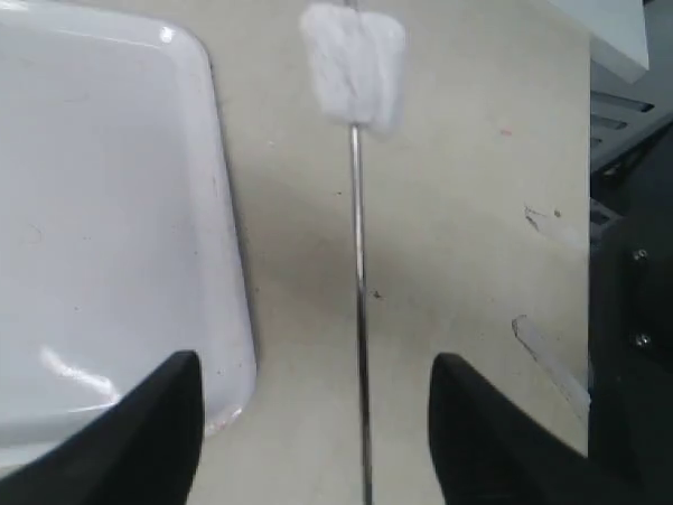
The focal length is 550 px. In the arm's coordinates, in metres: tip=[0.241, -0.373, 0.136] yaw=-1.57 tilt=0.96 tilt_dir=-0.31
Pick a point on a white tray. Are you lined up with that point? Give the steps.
White tray: at (99, 268)
Spot straight below the gripper: (177, 480)
Gap right in the picture ≈ -0.049 m
Gap up in the picture ≈ 0.091 m
Picture right, in the arm's axes = (cos(yaw), sin(yaw)) = (cos(-1.57), sin(-1.57)) = (0.001, -1.000)
Picture up, in the arm's axes = (-sin(yaw), cos(yaw)) = (1.000, 0.001)
Move = gap right × picture right + gap up × picture up = -0.049 × (0.001, -1.000) + 0.091 × (1.000, 0.001) = (0.091, 0.049) m
Goal = tip + move = (0.241, -0.373) + (0.091, 0.049) = (0.332, -0.324) m
Length of the move = √(0.091² + 0.049²) = 0.103 m
Lined up (within 0.02 m)? 0.103 ≥ 0.02, so no
